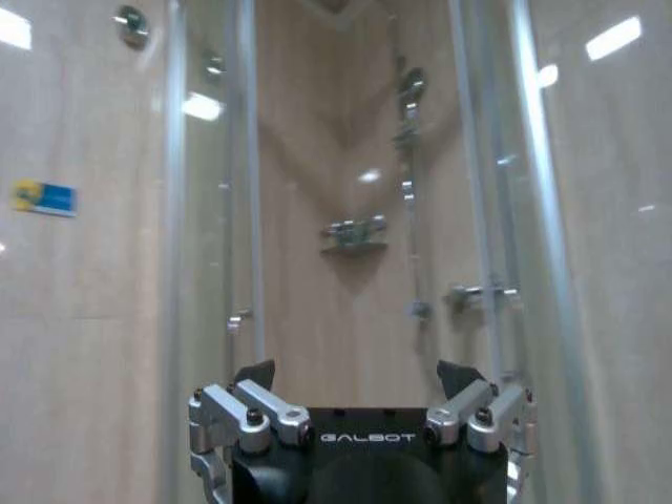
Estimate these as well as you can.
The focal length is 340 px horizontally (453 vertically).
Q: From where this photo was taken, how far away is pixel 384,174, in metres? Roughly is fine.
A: 1.5 meters
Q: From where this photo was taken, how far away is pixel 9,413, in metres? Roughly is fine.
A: 0.8 meters
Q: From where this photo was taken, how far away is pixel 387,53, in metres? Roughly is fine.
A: 1.5 meters
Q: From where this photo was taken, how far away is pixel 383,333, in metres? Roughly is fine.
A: 1.4 meters
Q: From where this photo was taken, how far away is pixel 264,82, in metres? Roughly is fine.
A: 1.4 meters
